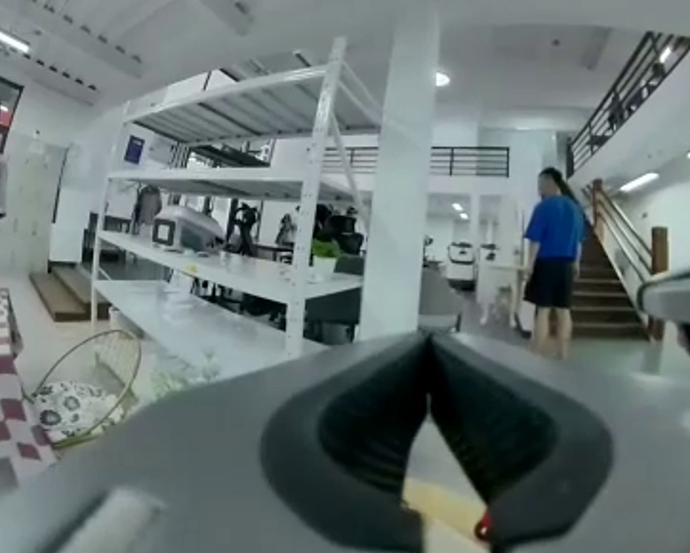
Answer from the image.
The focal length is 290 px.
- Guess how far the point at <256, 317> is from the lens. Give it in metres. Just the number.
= 2.32
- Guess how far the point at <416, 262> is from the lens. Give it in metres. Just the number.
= 1.38
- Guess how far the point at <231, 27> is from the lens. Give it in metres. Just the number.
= 1.71
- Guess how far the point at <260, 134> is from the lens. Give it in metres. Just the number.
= 1.88
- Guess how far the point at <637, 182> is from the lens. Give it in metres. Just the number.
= 2.98
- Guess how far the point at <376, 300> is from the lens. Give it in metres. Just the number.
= 1.37
